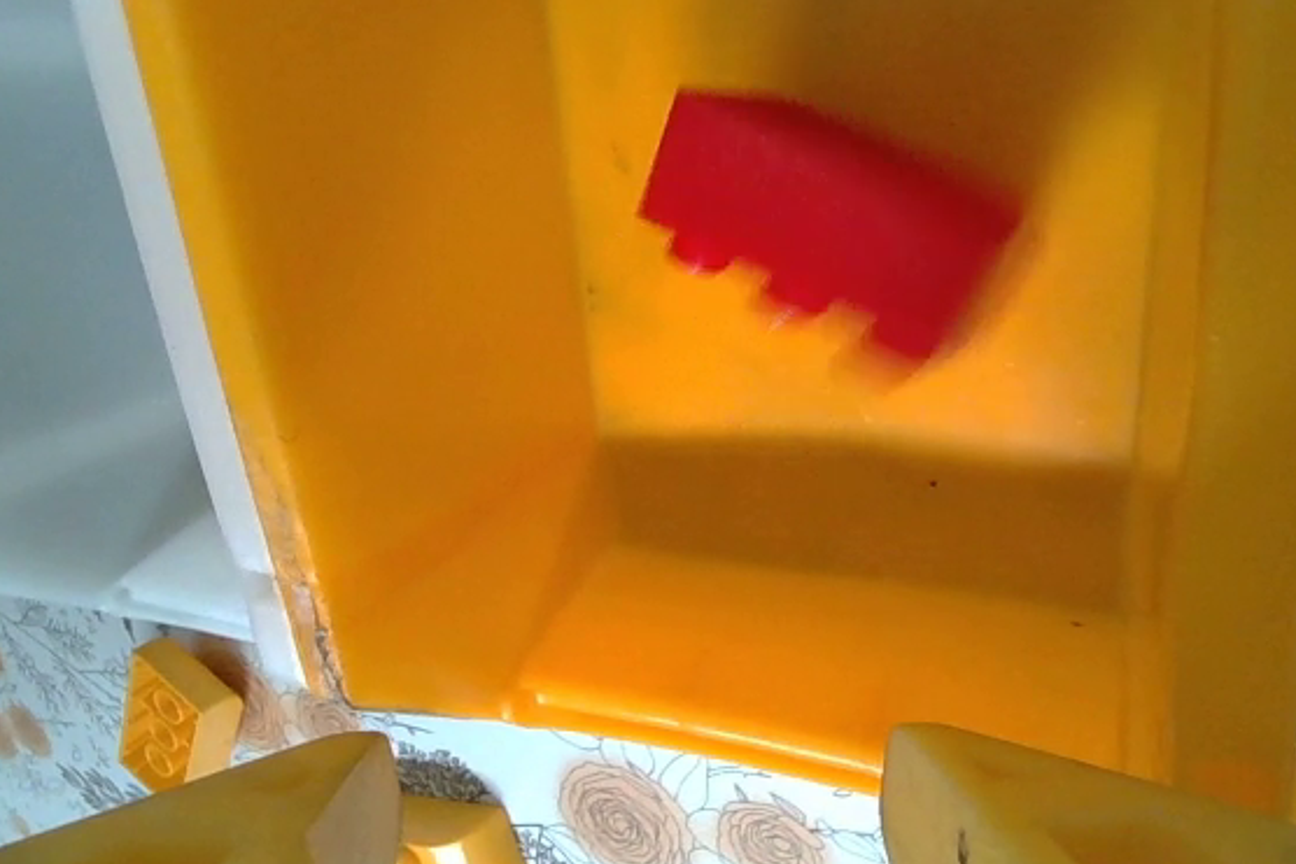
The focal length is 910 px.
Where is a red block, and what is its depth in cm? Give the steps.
Position in the image: (758, 180)
Endpoints: (659, 149), (979, 284)
Size in pixels = √((979 - 659)² + (284 - 149)²) = 347 px
True size ≈ 4.6 cm
Distance from the camera = focal length · true size / size in pixels = 910 · 4.6 / 347 = 12.1 cm
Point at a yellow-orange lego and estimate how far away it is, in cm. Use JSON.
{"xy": [185, 713], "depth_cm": 28.2}
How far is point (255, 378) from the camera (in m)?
0.12
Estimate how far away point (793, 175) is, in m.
0.12
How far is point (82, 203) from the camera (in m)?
0.21
